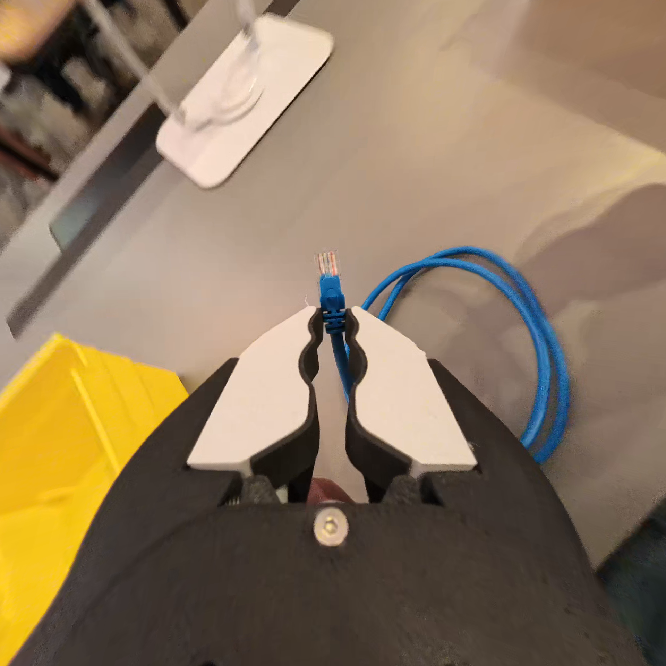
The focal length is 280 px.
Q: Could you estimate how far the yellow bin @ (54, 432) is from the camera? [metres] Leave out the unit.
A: 0.235
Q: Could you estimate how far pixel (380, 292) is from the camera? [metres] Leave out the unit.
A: 0.226
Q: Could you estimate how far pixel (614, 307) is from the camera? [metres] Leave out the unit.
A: 0.186
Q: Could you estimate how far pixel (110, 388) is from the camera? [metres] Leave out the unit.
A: 0.193
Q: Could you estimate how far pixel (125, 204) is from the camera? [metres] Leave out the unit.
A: 0.384
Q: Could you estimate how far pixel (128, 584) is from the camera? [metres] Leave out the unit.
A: 0.043
